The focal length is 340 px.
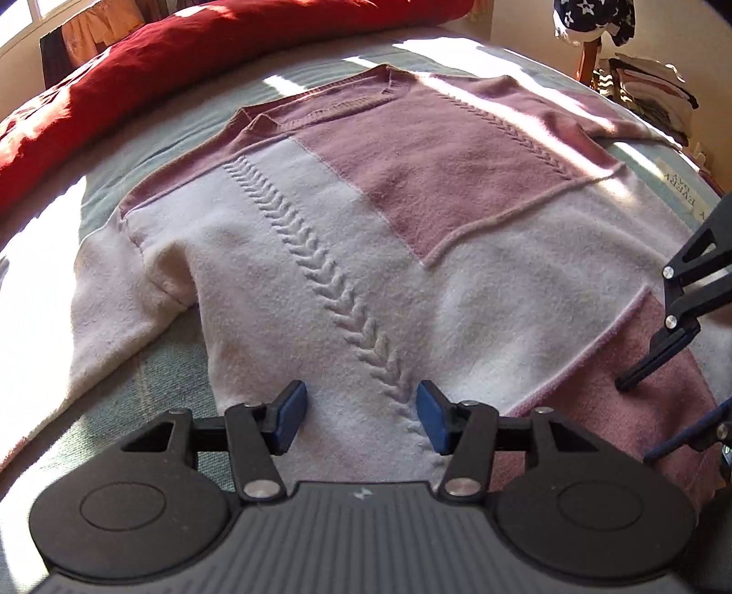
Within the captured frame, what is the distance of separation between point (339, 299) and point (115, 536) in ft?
0.51

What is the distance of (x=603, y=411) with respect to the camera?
13.8 centimetres

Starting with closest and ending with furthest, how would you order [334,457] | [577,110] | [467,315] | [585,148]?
1. [334,457]
2. [467,315]
3. [585,148]
4. [577,110]

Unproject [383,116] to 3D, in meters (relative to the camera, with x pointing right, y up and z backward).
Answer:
(0.021, 0.182, -0.288)

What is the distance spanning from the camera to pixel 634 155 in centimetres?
28.8

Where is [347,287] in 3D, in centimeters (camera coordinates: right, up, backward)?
(-0.8, 1.1, -18.5)

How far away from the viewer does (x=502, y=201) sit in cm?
21.6

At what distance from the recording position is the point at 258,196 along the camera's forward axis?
234 millimetres

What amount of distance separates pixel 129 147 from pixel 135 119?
4.90 inches

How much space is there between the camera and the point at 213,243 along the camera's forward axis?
19.4 centimetres

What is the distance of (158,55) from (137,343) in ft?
1.70

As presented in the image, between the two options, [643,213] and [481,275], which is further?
[643,213]

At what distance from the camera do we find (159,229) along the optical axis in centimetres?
21.8

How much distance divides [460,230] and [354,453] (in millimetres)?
141

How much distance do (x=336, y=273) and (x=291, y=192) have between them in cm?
8.3

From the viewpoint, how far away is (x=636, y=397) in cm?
14.0

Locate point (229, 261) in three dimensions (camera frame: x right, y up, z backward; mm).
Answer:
(-79, 28, -192)

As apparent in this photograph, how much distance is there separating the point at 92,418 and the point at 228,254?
0.14 m

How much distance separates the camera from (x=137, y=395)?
0.531 feet

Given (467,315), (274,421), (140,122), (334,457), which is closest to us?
(274,421)

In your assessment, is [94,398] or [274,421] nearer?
[274,421]

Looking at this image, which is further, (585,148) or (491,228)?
(585,148)

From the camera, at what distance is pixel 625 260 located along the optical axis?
19.1 centimetres
